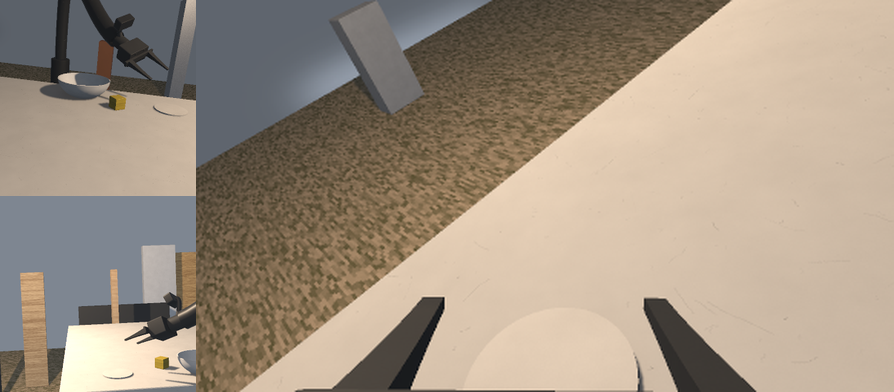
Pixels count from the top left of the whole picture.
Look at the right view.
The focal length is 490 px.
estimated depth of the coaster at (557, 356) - 25.4 centimeters
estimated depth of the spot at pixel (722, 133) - 36.4 centimeters
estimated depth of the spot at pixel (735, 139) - 35.4 centimeters
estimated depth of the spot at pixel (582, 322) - 26.5 centimeters
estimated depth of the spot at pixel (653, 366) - 23.7 centimeters
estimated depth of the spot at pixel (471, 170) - 234.5 centimeters
